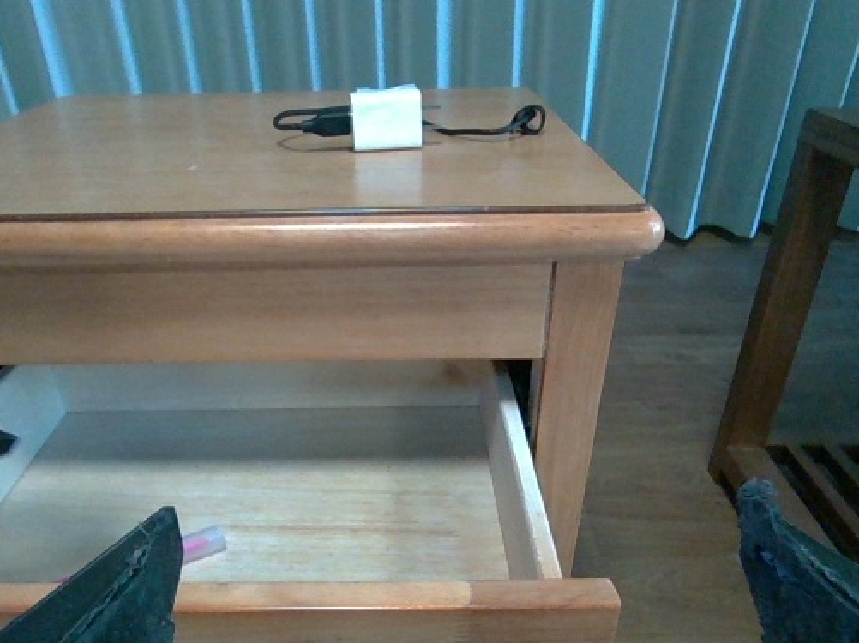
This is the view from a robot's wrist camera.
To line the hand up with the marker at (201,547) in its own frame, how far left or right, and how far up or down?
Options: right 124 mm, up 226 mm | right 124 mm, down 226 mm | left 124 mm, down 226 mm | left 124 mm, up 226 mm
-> left 124 mm, down 226 mm
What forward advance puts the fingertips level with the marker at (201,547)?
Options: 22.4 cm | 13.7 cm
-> 22.4 cm
